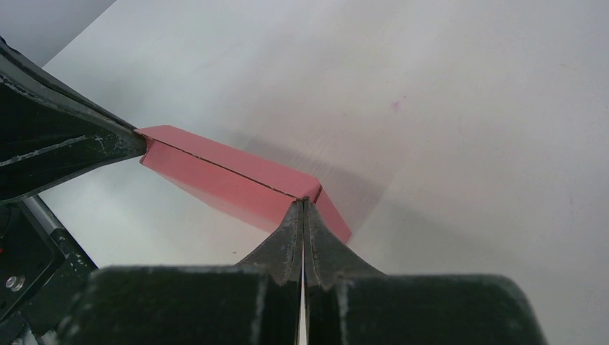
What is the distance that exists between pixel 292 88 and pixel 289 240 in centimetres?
23.7

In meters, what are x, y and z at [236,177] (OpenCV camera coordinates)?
(-0.037, 0.003, 0.164)

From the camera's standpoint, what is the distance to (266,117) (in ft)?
0.981

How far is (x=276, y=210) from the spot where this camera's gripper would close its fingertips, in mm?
14

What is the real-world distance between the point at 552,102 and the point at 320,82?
188 mm

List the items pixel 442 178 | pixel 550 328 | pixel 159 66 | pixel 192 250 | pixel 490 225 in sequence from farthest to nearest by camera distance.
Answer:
1. pixel 159 66
2. pixel 192 250
3. pixel 442 178
4. pixel 490 225
5. pixel 550 328

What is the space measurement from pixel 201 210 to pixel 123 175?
114mm

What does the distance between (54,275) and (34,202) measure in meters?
0.105

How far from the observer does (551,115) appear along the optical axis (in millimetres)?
223

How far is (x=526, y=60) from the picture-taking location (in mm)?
250

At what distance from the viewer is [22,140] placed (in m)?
0.154

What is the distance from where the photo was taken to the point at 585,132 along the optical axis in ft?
0.692

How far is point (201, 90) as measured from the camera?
346mm

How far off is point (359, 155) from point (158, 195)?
7.49 inches

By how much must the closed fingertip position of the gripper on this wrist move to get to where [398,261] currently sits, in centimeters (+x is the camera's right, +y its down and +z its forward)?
(6.3, 4.3, 5.6)

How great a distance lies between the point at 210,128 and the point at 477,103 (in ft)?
0.802

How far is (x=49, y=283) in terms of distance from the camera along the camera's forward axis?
0.276 m

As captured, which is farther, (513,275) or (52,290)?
(52,290)

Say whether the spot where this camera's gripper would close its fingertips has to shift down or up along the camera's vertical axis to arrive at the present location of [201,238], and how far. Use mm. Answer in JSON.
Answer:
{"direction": "down", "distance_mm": 38}

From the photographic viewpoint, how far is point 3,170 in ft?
0.501

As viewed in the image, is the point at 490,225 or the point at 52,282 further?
the point at 52,282

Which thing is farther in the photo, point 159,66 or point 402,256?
point 159,66

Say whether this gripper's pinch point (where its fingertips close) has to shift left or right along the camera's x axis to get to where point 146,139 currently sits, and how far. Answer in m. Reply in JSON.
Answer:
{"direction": "left", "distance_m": 0.105}

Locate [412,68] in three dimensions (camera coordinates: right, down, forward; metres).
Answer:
(0.095, -0.094, 0.278)

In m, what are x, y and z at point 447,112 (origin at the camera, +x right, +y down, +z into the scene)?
(0.112, -0.048, 0.248)

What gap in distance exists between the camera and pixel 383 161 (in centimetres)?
24.3

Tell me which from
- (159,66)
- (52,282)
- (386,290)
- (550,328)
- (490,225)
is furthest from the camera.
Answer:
(159,66)
